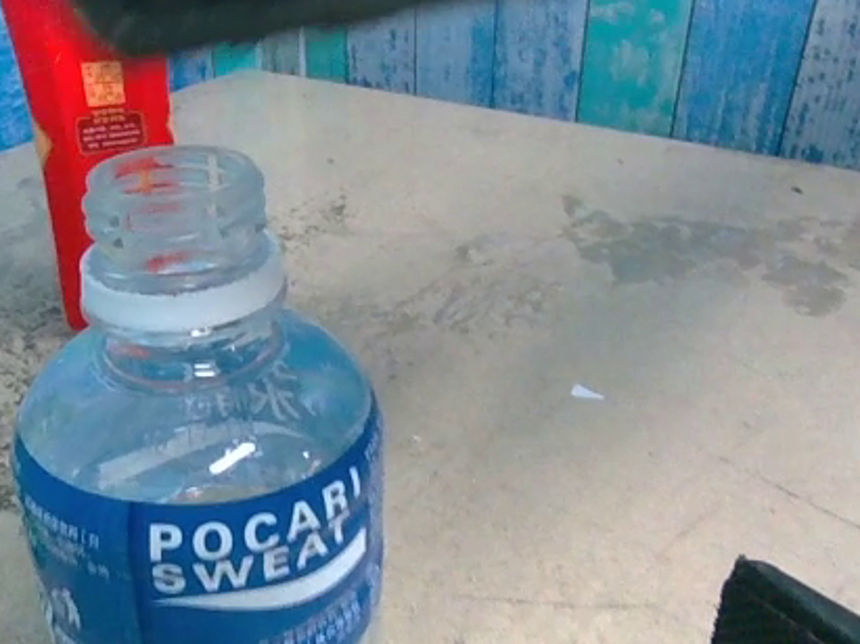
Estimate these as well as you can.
Towing the red bottle @ 97,101 and the blue label @ 187,609 away from the lens together, is the blue label @ 187,609 the trailing one?
yes
Does reaching the blue label @ 187,609 with the camera take a longer move than reaching the red bottle @ 97,101?
no
If I widen the canvas only on the side where the red bottle @ 97,101 lies relative to the gripper, do I extend the left or right edge?
left
Taking the red bottle @ 97,101 as zero, is the gripper's sideways error toward the camera's right or left?
right
